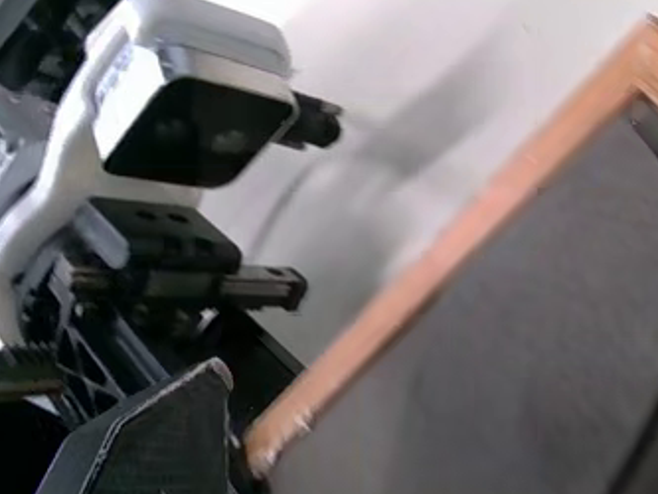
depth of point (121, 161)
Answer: 19.9 centimeters
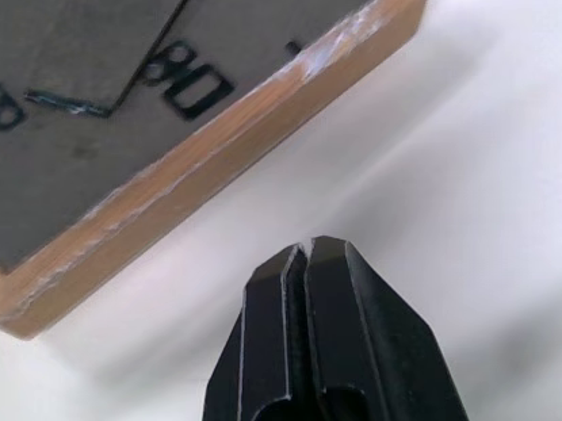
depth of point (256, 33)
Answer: 16.8 centimeters
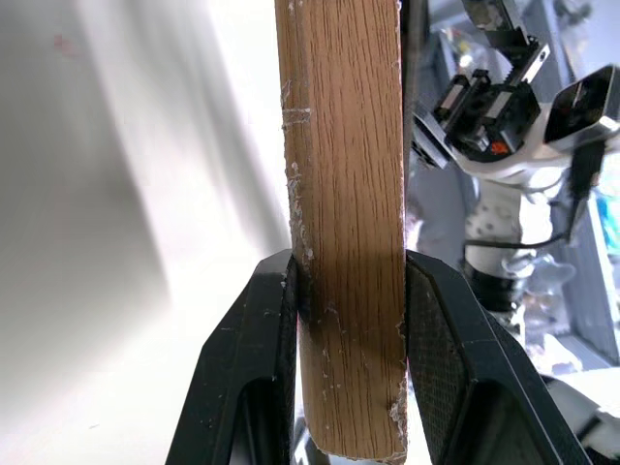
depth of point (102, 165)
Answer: 15.2 centimeters
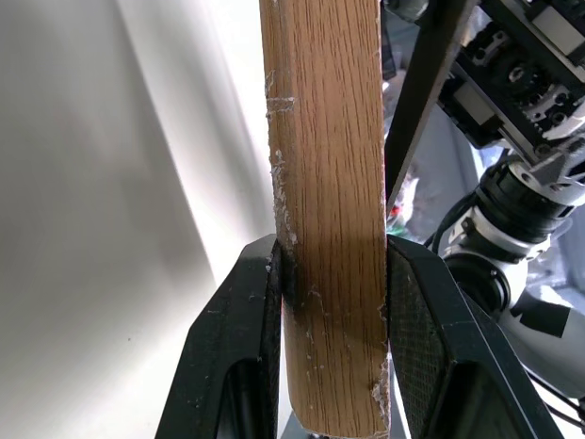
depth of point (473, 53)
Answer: 13.6 centimeters
